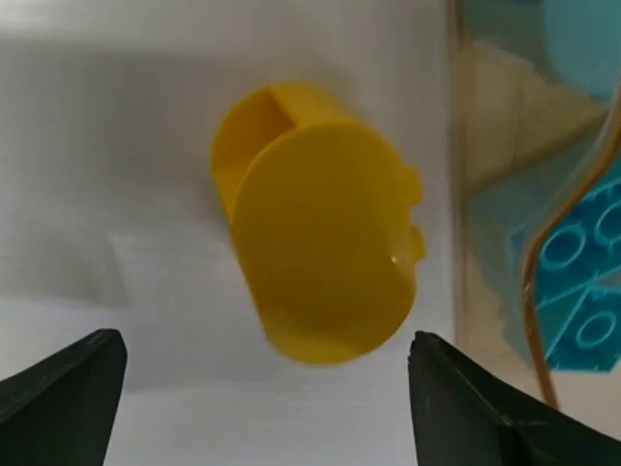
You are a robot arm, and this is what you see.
- the surface at [454, 428] observed depth: 3.9 inches
- the surface at [537, 423] observed depth: 3.3 inches
- the surface at [248, 325] observed depth: 6.8 inches
- the surface at [546, 266] observed depth: 6.3 inches
- the surface at [17, 442] observed depth: 3.5 inches
- the surface at [454, 54] observed depth: 5.9 inches
- estimated depth of the surface at [603, 352]: 7.3 inches
